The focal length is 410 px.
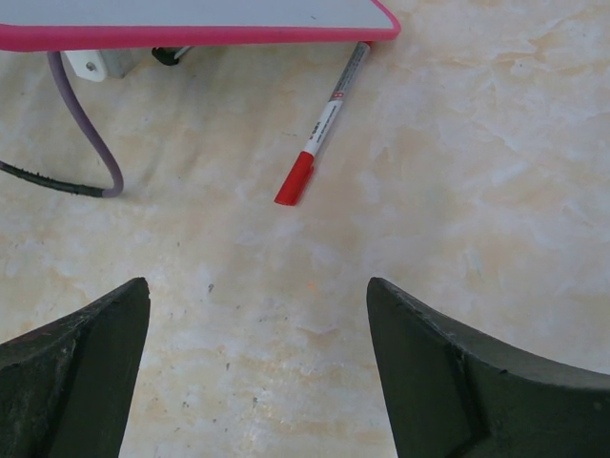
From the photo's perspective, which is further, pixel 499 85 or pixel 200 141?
pixel 200 141

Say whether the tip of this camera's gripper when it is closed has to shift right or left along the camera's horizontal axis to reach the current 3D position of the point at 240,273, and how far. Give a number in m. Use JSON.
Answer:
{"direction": "left", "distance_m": 0.030}

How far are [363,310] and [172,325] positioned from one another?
0.138m

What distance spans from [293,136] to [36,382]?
26.4cm

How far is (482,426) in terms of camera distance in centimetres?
7.4

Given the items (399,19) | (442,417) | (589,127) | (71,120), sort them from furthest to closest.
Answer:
(71,120)
(399,19)
(589,127)
(442,417)

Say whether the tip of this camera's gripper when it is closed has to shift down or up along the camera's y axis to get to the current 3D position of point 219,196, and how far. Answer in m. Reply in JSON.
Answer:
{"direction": "up", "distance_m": 0.047}

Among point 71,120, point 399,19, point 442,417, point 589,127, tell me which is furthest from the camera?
point 71,120

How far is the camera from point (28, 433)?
0.067m

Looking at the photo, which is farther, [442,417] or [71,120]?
[71,120]

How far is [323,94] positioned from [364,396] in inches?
8.45

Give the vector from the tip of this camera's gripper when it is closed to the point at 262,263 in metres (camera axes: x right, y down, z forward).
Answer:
(-0.014, 0.003, 0.146)

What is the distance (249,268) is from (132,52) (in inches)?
9.18

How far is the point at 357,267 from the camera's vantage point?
280mm

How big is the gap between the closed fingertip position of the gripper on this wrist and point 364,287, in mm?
141

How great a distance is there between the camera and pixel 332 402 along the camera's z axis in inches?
10.37

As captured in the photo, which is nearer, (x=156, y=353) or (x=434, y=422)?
(x=434, y=422)

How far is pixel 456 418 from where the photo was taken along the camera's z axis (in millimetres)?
84

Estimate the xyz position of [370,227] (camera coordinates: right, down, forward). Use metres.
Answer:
(0.044, -0.001, 0.285)

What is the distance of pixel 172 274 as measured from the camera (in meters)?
0.306

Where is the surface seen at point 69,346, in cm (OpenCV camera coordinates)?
(-5.0, 2.5, 8.3)

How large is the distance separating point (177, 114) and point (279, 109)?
0.089 m

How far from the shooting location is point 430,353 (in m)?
0.096

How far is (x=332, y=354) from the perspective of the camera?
0.886ft

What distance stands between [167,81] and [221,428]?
0.921ft

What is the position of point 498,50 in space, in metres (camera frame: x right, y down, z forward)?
(0.134, -0.124, 0.296)

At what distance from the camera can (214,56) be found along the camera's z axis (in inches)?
13.56
